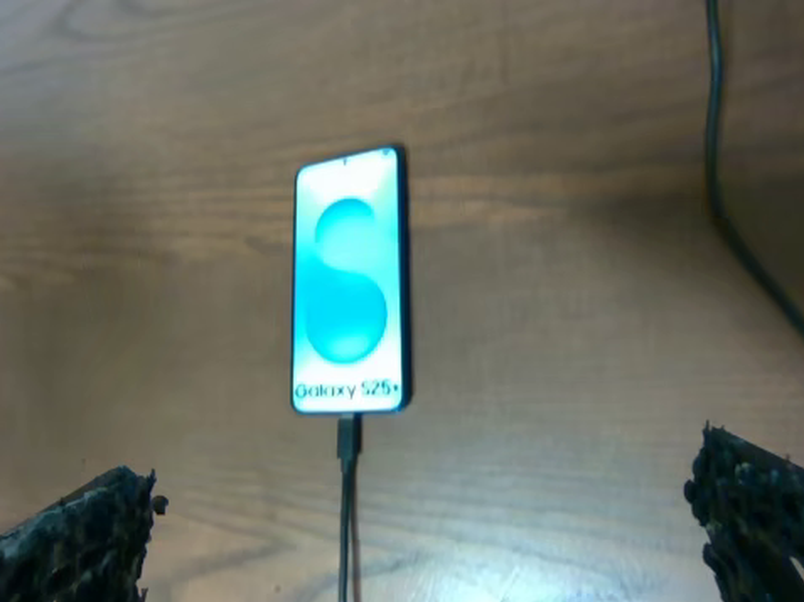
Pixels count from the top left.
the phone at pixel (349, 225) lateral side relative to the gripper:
Left
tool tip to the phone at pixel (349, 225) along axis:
25.0 centimeters
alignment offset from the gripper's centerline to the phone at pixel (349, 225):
Left: 3.2 centimeters / down: 2.5 centimeters
